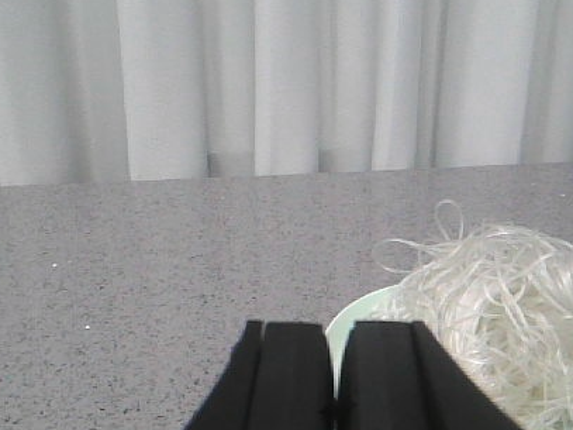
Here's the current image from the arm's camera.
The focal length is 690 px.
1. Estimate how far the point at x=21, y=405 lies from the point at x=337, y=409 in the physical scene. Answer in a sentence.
A straight line from the point at x=337, y=409 to the point at x=21, y=405 would be 38.1 cm long.
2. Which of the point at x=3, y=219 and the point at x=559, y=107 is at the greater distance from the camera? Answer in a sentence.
From the camera's viewpoint, the farther of the point at x=3, y=219 and the point at x=559, y=107 is the point at x=559, y=107.
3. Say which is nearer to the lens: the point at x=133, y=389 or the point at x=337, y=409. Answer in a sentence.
When the point at x=133, y=389 and the point at x=337, y=409 are compared by distance to the camera, the closer is the point at x=337, y=409.
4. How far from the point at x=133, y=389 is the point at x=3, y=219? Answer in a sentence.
As the crow flies, the point at x=3, y=219 to the point at x=133, y=389 is 32.0 cm.
